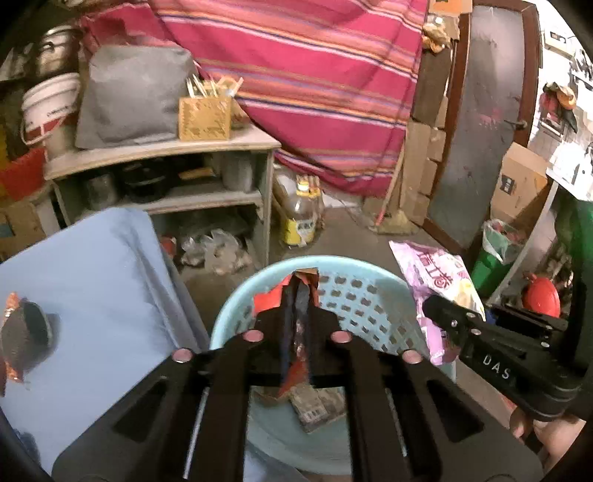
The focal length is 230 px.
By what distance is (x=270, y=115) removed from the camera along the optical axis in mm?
900

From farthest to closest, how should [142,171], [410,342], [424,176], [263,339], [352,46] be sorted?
[424,176]
[352,46]
[142,171]
[410,342]
[263,339]

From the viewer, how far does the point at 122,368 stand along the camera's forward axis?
0.467ft

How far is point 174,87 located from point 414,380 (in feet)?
2.512

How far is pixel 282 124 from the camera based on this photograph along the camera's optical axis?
3.104 ft

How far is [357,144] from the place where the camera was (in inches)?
46.18

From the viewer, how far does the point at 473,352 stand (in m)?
0.081

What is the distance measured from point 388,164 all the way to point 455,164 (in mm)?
467

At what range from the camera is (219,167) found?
2.477ft

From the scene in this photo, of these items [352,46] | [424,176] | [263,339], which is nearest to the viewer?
[263,339]

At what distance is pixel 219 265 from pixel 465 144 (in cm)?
155.7

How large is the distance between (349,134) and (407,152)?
51.8 centimetres

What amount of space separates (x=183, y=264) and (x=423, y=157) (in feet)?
5.178

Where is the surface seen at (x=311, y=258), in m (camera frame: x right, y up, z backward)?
(0.019, -0.028, -0.286)

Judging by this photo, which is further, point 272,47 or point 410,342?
point 272,47

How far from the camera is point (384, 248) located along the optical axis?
1.244 meters

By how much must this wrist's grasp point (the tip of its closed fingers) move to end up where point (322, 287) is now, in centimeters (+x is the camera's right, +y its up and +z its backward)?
(3.6, -3.6, -17.9)

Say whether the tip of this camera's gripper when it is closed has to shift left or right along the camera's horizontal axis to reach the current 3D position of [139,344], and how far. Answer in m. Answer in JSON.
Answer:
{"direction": "left", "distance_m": 0.156}

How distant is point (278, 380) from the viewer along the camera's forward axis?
65 millimetres

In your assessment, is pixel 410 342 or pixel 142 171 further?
pixel 142 171

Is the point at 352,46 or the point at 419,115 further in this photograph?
the point at 419,115

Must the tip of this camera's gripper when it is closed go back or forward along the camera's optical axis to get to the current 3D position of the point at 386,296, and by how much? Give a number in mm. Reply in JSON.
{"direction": "forward", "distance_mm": 157}

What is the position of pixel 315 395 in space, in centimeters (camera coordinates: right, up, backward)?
(3.0, -25.1, -29.8)

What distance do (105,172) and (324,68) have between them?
3.324 ft

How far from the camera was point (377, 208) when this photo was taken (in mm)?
1511

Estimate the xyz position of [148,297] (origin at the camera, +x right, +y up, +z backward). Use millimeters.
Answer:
(-173, -71, -220)

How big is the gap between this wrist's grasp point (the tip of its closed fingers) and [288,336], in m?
0.050
